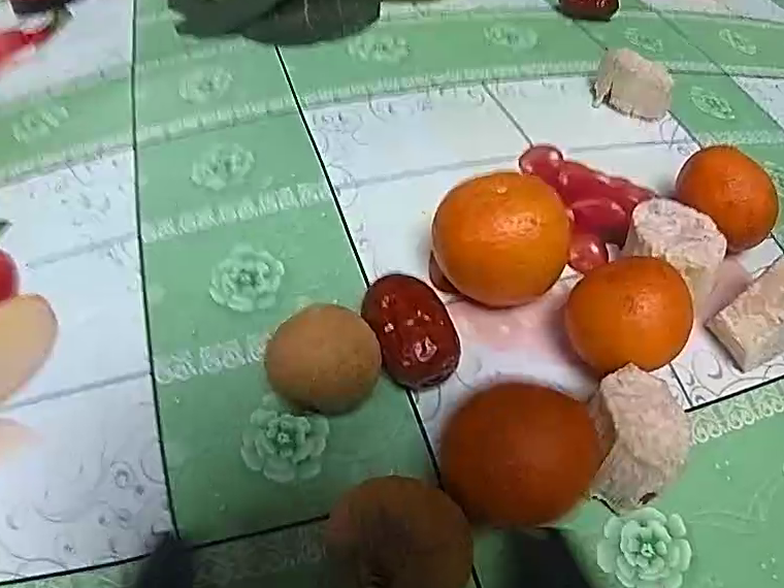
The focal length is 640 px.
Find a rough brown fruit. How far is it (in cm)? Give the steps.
Position in the image: (399, 543)
Edges: (340, 571), (466, 521)
Span in the image = √((466 - 340)² + (571 - 521)²) = 136 px
Real span ≈ 2.4 cm
Distance = focal length × real span / span in the image = 640 × 2.4 / 136 = 11.3 cm
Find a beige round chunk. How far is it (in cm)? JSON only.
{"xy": [646, 435], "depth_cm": 11.8}
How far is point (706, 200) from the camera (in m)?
0.153
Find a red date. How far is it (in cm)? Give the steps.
Position in the image: (417, 333)
Edges: (388, 275), (436, 383)
Span in the image = √((436 - 388)² + (383 - 275)²) = 118 px
Real span ≈ 2.7 cm
Distance = focal length × real span / span in the image = 640 × 2.7 / 118 = 14.6 cm
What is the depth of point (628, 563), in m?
0.124
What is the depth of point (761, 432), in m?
0.139
